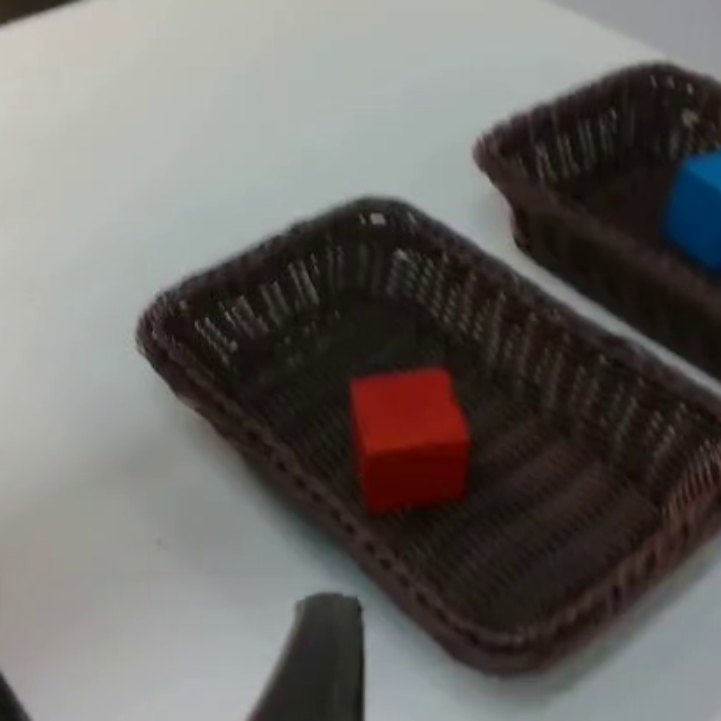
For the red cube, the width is five centimetres.
